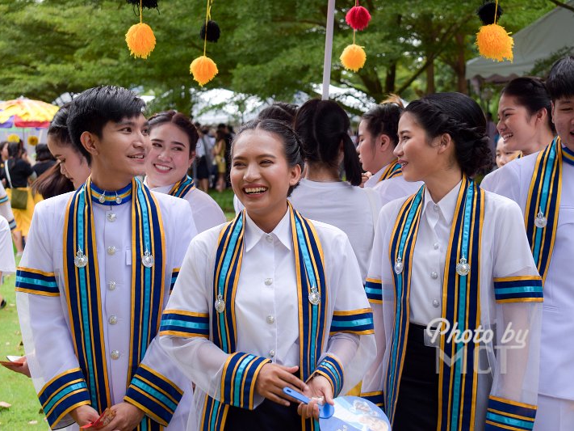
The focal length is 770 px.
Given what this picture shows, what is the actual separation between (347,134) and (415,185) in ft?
2.30

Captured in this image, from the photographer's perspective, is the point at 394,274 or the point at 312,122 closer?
the point at 394,274

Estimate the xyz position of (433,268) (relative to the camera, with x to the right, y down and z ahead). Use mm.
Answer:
(521, 189, 2750)

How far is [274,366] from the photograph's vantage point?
2.26m

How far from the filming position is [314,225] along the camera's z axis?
2582 millimetres

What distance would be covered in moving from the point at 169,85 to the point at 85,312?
12.5 metres

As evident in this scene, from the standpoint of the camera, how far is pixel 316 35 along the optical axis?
1228 cm

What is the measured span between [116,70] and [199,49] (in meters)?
1.92

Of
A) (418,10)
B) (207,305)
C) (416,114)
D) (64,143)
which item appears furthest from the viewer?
(418,10)

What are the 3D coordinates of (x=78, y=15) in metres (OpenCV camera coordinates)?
(-4.52, -4.32, 16.69)

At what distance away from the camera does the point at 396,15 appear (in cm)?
1191

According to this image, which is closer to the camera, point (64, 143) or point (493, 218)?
point (493, 218)

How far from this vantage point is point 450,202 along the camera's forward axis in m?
2.82

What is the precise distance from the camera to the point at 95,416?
102 inches

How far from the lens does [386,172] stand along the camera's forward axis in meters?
4.51

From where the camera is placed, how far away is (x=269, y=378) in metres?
2.23

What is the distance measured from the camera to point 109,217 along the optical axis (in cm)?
275

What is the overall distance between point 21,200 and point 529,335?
977 centimetres

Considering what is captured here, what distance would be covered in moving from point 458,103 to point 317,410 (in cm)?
133

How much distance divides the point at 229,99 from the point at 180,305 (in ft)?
40.9

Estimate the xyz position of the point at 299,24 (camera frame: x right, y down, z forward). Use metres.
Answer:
(0.21, -3.04, 12.34)

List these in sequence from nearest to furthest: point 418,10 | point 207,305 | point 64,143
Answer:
point 207,305 → point 64,143 → point 418,10
